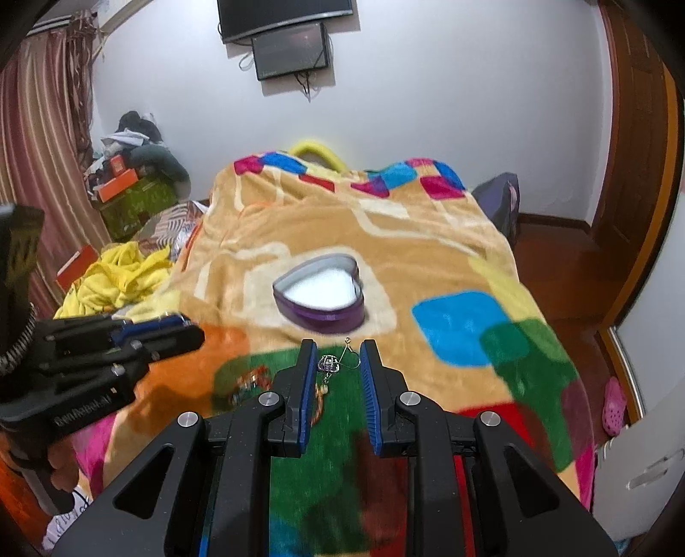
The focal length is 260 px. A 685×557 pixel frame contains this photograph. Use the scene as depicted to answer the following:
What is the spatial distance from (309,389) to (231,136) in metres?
1.706

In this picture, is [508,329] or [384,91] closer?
[508,329]

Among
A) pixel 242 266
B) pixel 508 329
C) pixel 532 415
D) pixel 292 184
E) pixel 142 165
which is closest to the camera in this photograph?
pixel 532 415

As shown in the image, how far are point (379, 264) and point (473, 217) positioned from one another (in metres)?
0.393

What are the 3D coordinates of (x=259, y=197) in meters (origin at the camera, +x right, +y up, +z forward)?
(-0.191, 0.220, 0.638)

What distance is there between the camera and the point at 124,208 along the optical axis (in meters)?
1.237

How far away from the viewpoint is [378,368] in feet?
0.315

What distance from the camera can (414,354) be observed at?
8.67 inches

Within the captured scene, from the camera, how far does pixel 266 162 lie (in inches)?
27.33

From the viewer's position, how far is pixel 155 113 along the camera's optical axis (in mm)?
1232

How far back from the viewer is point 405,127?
4.054 ft

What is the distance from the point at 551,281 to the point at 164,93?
258.3 cm

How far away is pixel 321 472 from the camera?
149 millimetres

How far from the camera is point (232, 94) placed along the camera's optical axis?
1180 millimetres

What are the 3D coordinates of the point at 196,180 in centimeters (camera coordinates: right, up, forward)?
(-96.3, 72.6, 158.1)

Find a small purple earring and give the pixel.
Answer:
[330,365]

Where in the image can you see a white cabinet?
(642,471)

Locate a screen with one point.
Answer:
[291,47]

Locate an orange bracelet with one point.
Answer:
[253,381]

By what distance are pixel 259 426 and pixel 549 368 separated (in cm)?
26.3

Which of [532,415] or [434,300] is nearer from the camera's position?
[532,415]
